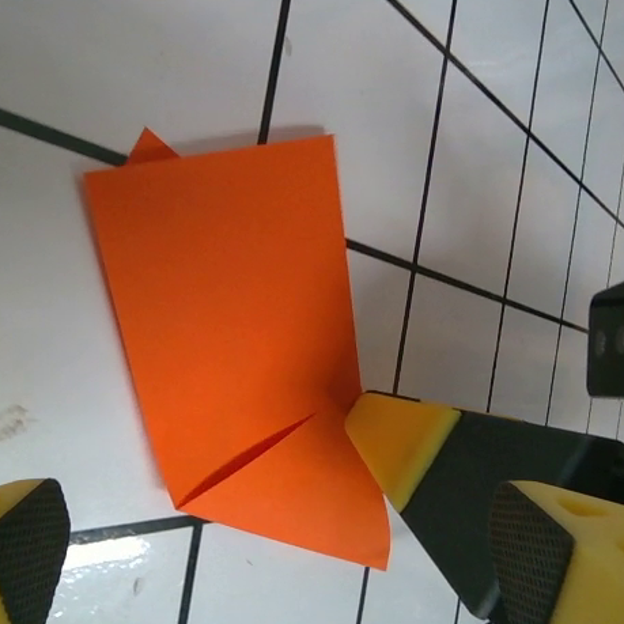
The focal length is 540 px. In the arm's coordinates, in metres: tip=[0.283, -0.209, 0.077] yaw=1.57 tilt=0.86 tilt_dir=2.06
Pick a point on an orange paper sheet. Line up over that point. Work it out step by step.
Orange paper sheet: pixel (223, 244)
Going straight down, the gripper lands at: (93, 421)
Offset right in the image ≈ 0.043 m
Offset up in the image ≈ 0.048 m
Image right, in the arm's axes = (cos(yaw), sin(yaw)) = (cos(1.57), sin(1.57)) = (0.001, 1.000)
Image up, in the arm's axes = (-sin(yaw), cos(yaw)) = (-1.000, 0.001)
Move = offset right × image right + offset up × image up = 0.043 × (0.001, 1.000) + 0.048 × (-1.000, 0.001) = (-0.048, 0.043) m
Goal = tip + move = (0.283, -0.209) + (-0.048, 0.043) = (0.235, -0.166) m
Length of the move = √((-0.048)² + 0.043²) = 0.064 m
Already lined up (within 0.02 m)? 0.064 ≥ 0.02, so no
